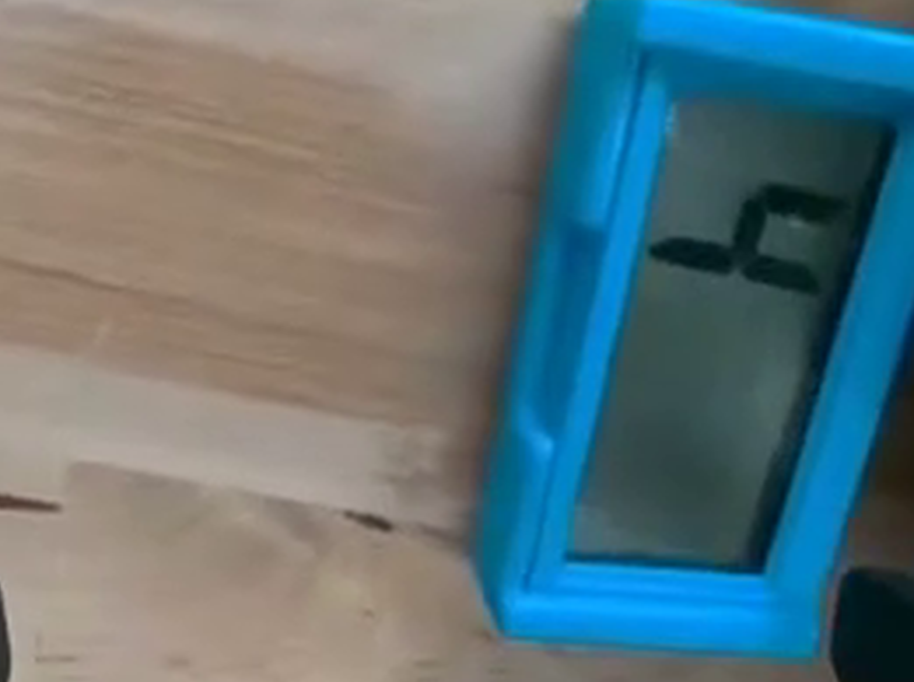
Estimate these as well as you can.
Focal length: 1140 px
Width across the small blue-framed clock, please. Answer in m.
0.038 m
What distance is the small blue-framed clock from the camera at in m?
0.111 m
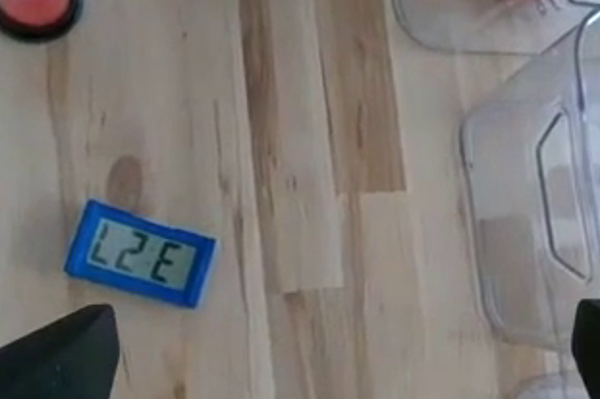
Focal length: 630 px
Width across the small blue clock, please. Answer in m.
0.034 m
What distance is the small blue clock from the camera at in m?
0.291 m
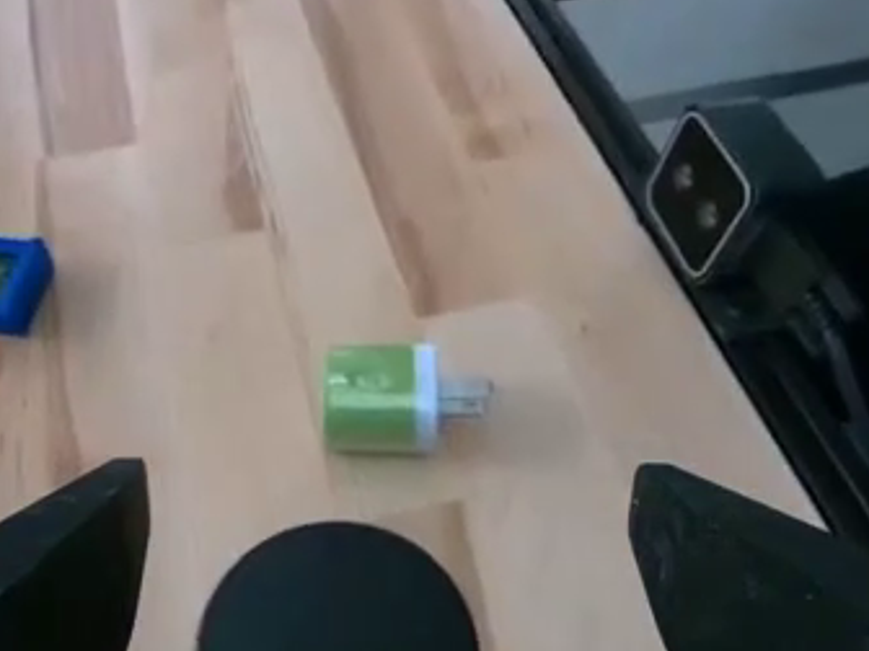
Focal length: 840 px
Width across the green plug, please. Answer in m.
0.033 m
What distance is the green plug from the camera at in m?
0.246 m
